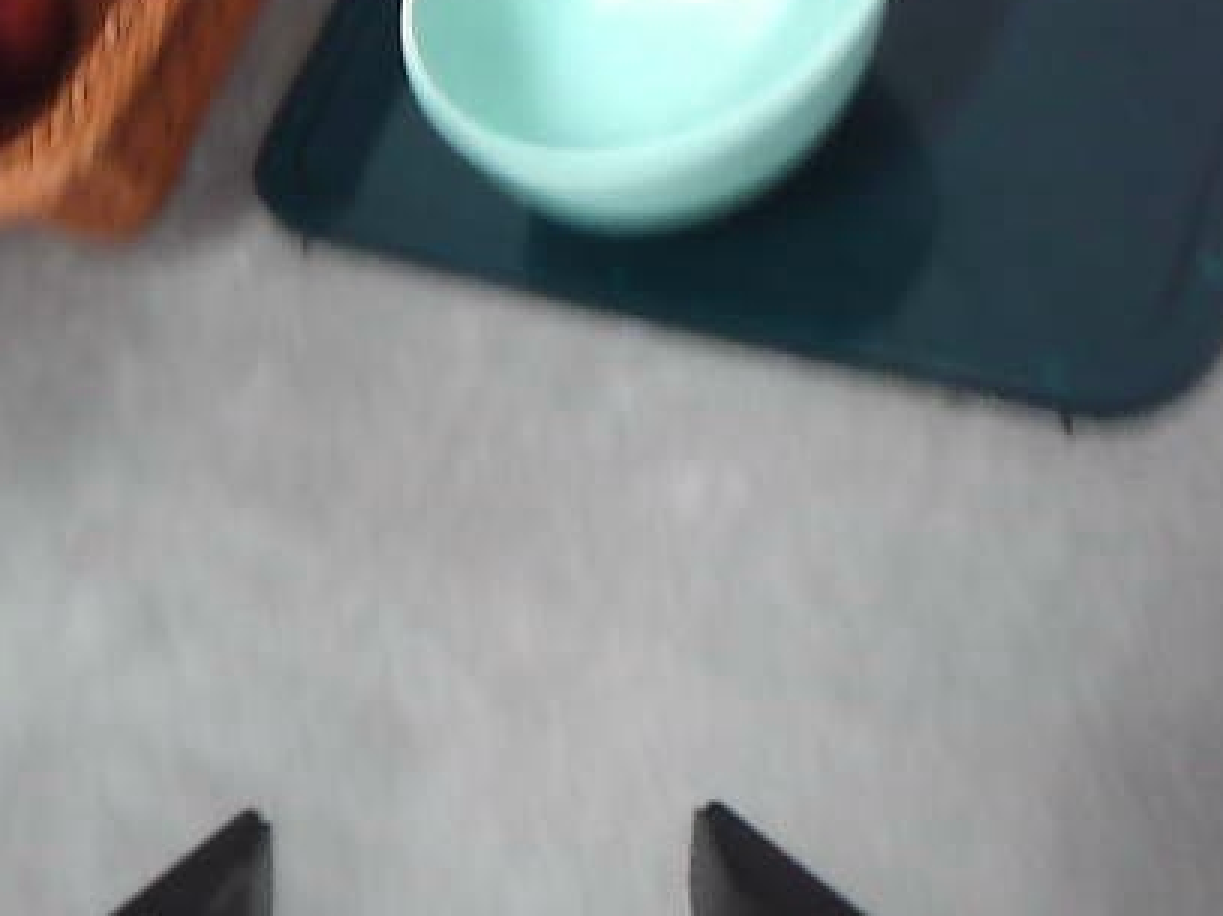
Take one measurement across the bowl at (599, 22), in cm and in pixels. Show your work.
Real size ~ 11.5 cm
Edges: (401, 22), (881, 22)
Size in pixels = 881 - 401 = 480 px
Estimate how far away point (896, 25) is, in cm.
36.0
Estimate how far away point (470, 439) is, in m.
0.36
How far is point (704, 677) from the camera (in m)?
0.31
